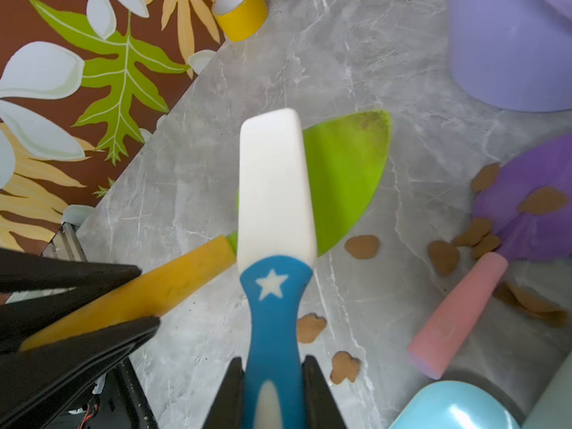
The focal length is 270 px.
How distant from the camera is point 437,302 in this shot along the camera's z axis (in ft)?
0.783

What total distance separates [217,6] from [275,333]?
1.898 ft

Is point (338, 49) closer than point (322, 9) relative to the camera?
Yes

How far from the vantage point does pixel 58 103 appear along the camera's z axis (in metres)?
0.422

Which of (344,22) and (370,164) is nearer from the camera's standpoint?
(370,164)

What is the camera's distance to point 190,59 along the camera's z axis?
0.547 metres

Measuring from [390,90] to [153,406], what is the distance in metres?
0.440

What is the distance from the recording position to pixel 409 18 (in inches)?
14.43

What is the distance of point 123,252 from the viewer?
417 millimetres

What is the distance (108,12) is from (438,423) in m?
0.627

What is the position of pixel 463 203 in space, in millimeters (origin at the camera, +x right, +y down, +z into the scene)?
(160, -9, 259)

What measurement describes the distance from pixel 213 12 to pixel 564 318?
0.596m

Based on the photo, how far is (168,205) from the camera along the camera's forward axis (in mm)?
416

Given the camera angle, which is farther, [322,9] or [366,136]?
[322,9]

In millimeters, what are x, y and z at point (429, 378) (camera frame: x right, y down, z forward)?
(112, 120, 222)

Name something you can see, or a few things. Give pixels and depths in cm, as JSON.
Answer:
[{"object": "blue star handle", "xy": [276, 324], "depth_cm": 9.0}]

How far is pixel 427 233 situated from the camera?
0.261 metres

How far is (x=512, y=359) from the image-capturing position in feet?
0.687
